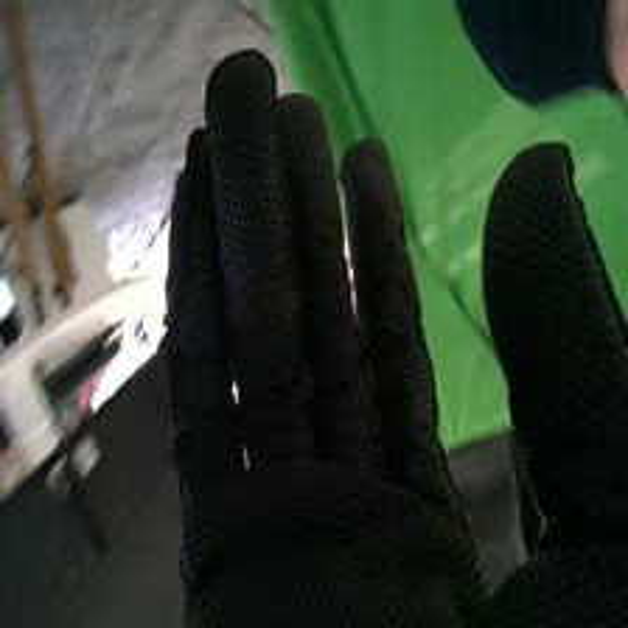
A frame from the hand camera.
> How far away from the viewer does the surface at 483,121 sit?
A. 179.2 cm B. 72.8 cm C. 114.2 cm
C
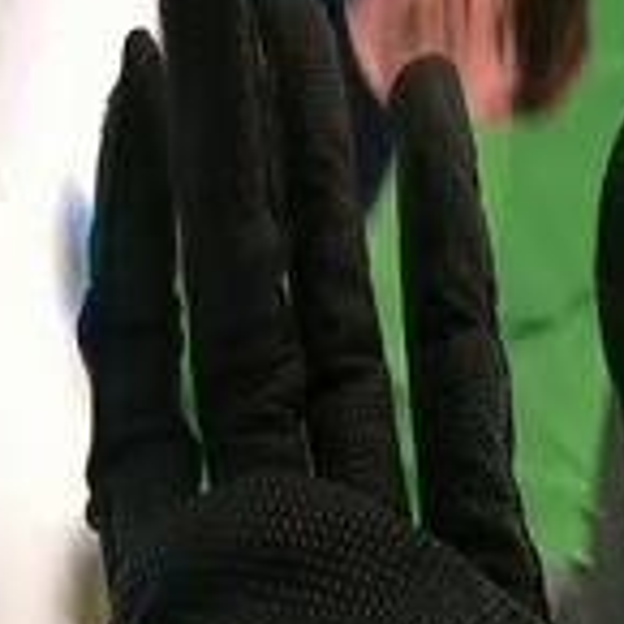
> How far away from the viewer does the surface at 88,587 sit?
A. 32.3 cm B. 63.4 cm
A
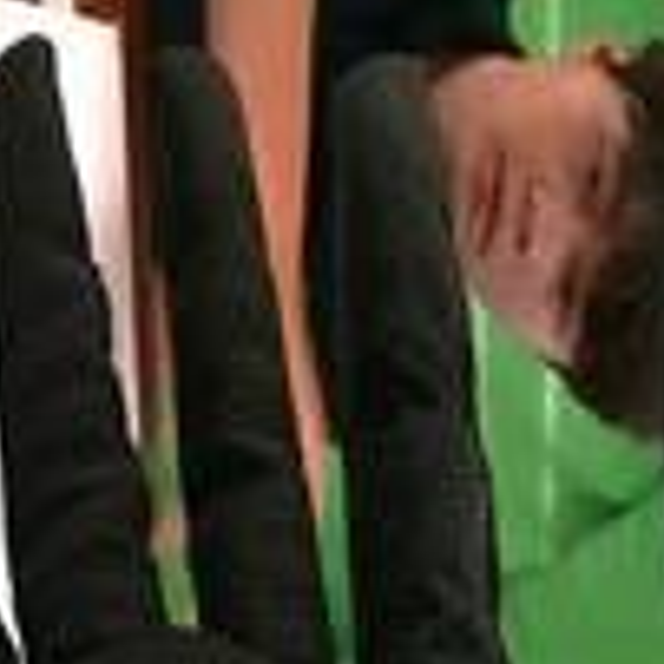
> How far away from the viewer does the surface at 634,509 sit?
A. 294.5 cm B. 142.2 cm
B
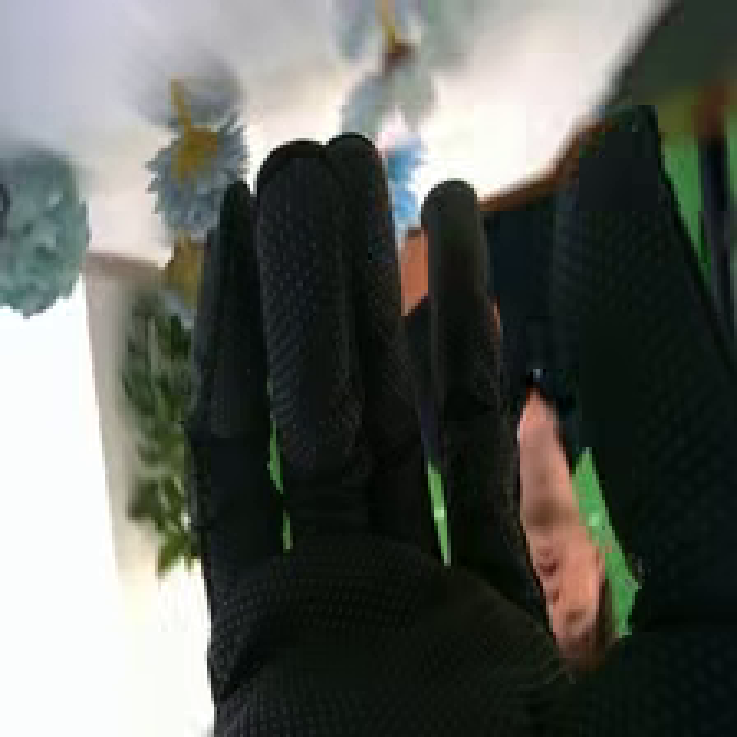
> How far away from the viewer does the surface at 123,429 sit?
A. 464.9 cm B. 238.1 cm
B
